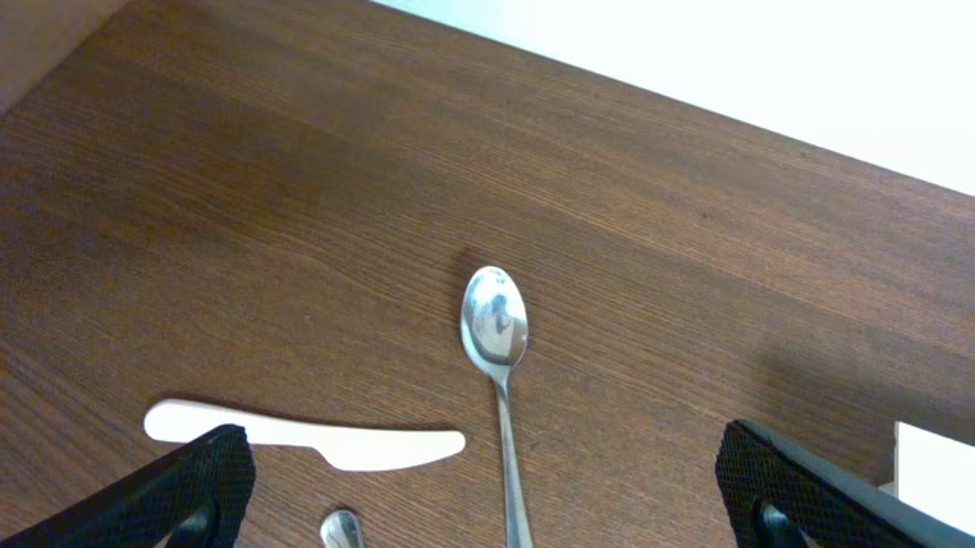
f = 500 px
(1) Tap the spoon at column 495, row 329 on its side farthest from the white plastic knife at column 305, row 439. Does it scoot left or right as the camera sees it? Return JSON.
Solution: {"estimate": "left"}
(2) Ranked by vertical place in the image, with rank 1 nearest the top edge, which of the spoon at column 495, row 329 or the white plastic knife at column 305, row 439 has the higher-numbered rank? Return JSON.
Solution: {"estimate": "the white plastic knife"}
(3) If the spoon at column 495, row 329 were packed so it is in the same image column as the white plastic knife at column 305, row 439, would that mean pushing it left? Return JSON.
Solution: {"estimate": "yes"}
